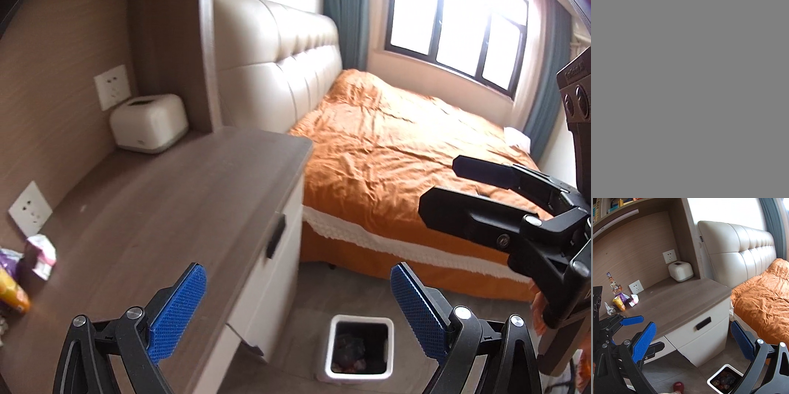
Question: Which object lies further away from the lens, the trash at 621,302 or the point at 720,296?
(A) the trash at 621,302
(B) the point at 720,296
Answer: A

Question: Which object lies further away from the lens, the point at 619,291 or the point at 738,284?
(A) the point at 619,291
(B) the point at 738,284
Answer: B

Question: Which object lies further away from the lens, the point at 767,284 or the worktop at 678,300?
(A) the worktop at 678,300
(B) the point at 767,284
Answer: B

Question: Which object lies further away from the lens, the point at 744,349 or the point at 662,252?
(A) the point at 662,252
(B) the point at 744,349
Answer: A

